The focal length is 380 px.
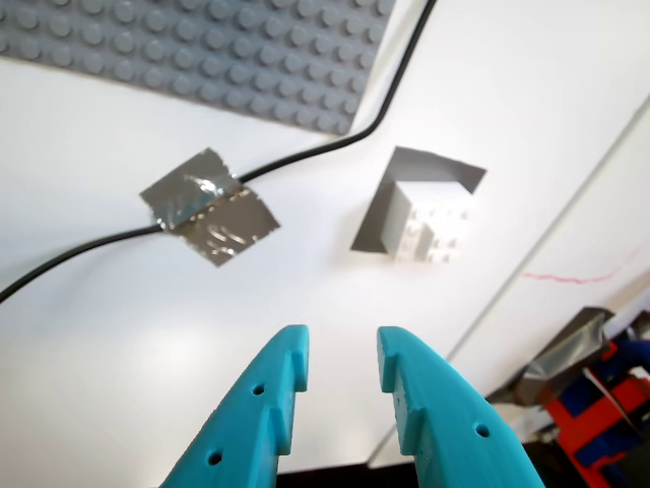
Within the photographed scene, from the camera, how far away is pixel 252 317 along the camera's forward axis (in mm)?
195

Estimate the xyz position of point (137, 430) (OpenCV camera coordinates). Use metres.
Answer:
(-0.105, 0.097, 0.230)

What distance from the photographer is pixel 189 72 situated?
119mm

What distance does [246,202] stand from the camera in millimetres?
152

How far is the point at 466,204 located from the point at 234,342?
0.433 ft

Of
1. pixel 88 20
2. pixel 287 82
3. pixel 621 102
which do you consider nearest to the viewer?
pixel 88 20

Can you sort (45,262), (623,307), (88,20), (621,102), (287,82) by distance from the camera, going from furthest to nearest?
(623,307) > (621,102) > (45,262) > (287,82) > (88,20)

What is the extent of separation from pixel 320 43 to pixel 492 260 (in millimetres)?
150

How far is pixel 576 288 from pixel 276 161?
0.23 m

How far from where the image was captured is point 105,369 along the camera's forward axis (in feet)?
0.62

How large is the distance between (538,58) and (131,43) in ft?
0.47

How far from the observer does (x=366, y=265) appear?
0.630ft

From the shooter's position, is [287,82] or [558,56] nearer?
[287,82]

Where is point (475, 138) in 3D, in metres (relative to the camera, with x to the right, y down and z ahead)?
(0.068, -0.054, 0.161)

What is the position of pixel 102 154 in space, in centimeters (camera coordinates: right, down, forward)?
(-7.1, -3.8, 12.9)

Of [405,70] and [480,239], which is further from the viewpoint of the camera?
[480,239]

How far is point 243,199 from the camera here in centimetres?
15.1

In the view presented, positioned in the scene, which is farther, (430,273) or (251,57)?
(430,273)

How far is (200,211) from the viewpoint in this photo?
0.488ft

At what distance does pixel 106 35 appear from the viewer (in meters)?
0.11

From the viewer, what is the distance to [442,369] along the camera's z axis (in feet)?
0.33

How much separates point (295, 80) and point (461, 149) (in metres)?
0.08

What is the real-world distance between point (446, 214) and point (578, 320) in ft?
0.68
